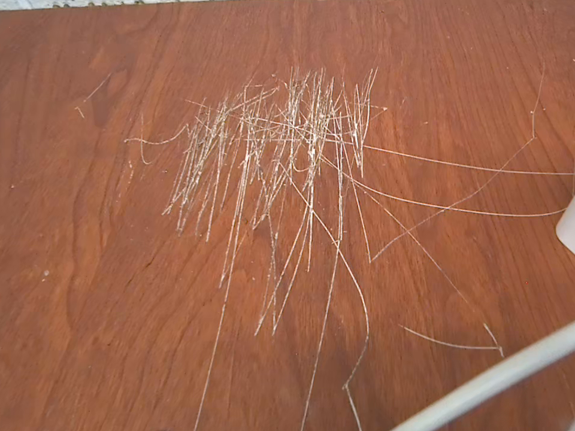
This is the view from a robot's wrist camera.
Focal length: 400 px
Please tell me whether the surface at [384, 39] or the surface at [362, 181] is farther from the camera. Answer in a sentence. When the surface at [384, 39] and the surface at [362, 181] are compared by camera distance, the farther is the surface at [384, 39].
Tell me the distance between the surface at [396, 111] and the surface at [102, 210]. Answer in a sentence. Taking depth into account, the surface at [396, 111] and the surface at [102, 210] are 185 millimeters apart.
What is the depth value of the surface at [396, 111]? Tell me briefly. The surface at [396, 111] is at a depth of 265 millimeters.
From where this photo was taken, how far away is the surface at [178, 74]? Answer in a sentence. In camera coordinates, the surface at [178, 74] has a depth of 329 millimeters.
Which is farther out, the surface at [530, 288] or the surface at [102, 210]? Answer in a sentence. Seen from the camera, of the surface at [530, 288] and the surface at [102, 210] the further one is the surface at [102, 210].
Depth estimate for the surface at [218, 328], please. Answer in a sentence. From the lens, the surface at [218, 328] is about 193 millimeters away.
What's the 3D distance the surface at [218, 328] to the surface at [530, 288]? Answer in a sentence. distance from the surface at [218, 328] to the surface at [530, 288] is roughly 147 millimeters
